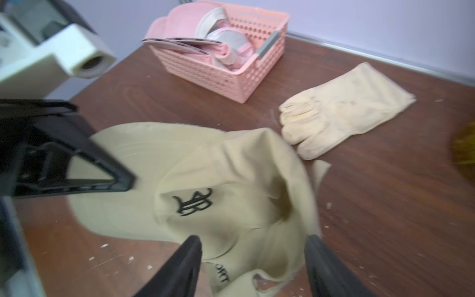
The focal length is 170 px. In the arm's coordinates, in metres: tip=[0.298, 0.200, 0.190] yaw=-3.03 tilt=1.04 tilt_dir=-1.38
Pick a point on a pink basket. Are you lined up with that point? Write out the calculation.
Pink basket: pixel (231, 77)
Spot straight below the gripper: (260, 255)
Error right in the picture ≈ -0.041 m
Error up in the picture ≈ 0.276 m
Picture right, in the arm's axes = (cos(yaw), sin(yaw)) = (cos(-3.03), sin(-3.03)) = (-0.994, -0.111)
Picture up, in the arm's axes = (-sin(yaw), cos(yaw)) = (0.111, -0.994)
Move = error right × picture right + error up × picture up = -0.041 × (-0.994, -0.111) + 0.276 × (0.111, -0.994) = (0.071, -0.270) m
New position = tip + move = (0.298, 0.200) + (0.071, -0.270) = (0.369, -0.070) m
Length of the move = √(0.071² + (-0.270)²) = 0.279 m
Lined up (within 0.02 m)? 0.279 ≥ 0.02, so no
